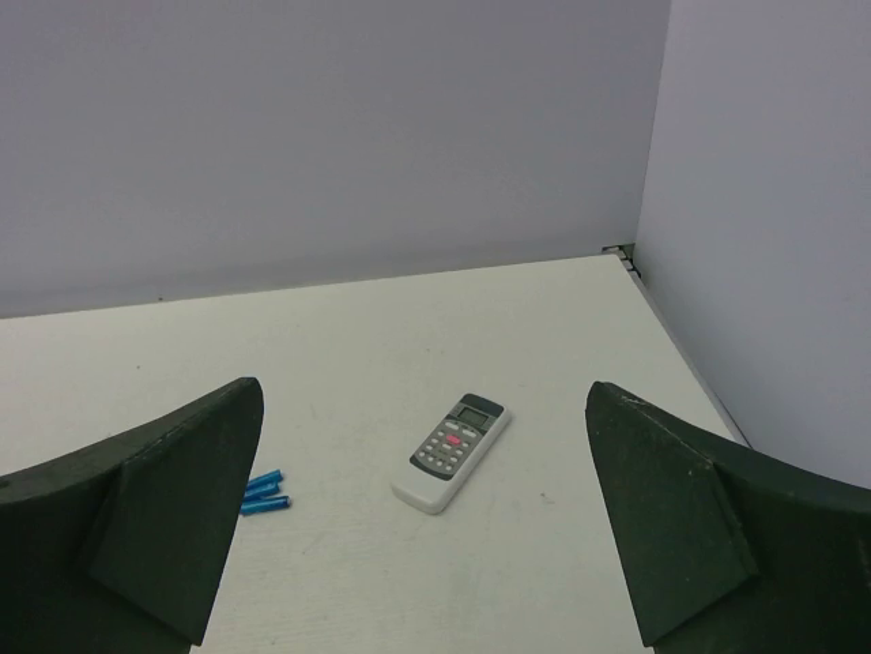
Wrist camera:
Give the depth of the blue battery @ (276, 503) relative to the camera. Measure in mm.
~466 millimetres
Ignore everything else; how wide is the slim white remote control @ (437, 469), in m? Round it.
~0.05 metres
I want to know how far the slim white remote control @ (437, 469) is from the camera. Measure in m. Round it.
~0.47 metres
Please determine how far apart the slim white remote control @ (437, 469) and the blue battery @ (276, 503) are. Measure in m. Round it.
~0.14 metres
